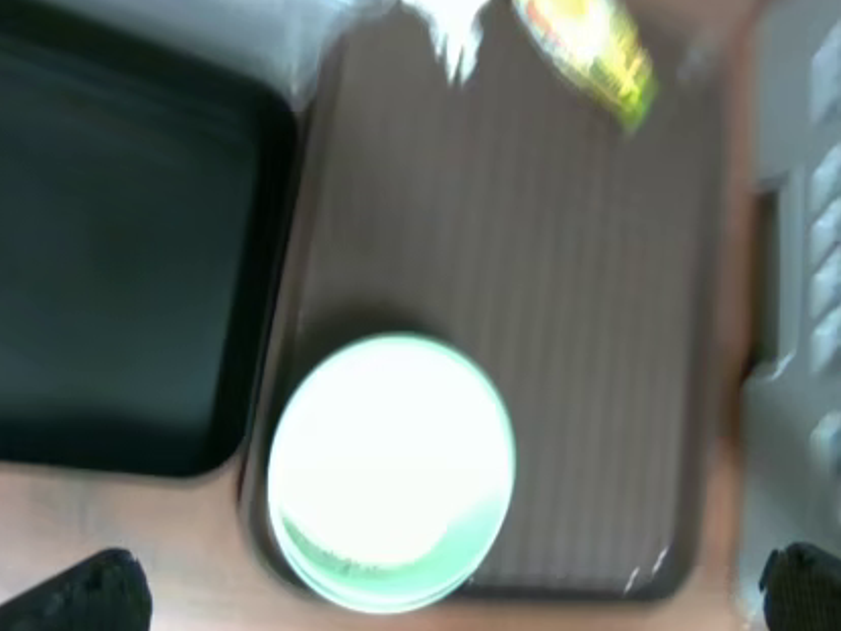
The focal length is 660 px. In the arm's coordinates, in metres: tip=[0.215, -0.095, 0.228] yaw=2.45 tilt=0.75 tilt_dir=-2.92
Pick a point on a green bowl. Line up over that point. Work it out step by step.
Green bowl: pixel (391, 475)
Going straight down, the gripper lands at: (195, 469)
Error right in the picture ≈ 0.093 m
Error up in the picture ≈ -0.005 m
Picture right, in the arm's axes = (cos(yaw), sin(yaw)) = (cos(2.45), sin(2.45)) = (-0.770, 0.638)
Picture up, in the arm's axes = (-sin(yaw), cos(yaw)) = (-0.638, -0.770)
Move = error right * picture right + error up * picture up = 0.093 * (-0.770, 0.638) + (-0.005) * (-0.638, -0.770) = (-0.068, 0.063) m
Goal = tip + move = (0.215, -0.095) + (-0.068, 0.063) = (0.147, -0.032) m
Length of the move = sqrt((-0.068)^2 + 0.063^2) = 0.093 m
Lined up before moving (within 0.02 m)? 0.093 >= 0.02, so no
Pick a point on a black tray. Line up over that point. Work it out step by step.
Black tray: pixel (47, 165)
Going straight down, the gripper lands at: (195, 469)
Error right in the picture ≈ -0.068 m
Error up in the picture ≈ 0.132 m
Picture right, in the arm's axes = (cos(yaw), sin(yaw)) = (cos(2.45), sin(2.45)) = (-0.770, 0.638)
Picture up, in the arm's axes = (-sin(yaw), cos(yaw)) = (-0.638, -0.770)
Move = error right * picture right + error up * picture up = -0.068 * (-0.770, 0.638) + 0.132 * (-0.638, -0.770) = (-0.032, -0.145) m
Goal = tip + move = (0.215, -0.095) + (-0.032, -0.145) = (0.183, -0.240) m
Length of the move = sqrt((-0.032)^2 + (-0.145)^2) = 0.148 m
Lined up before moving (within 0.02 m)? 0.148 >= 0.02, so no
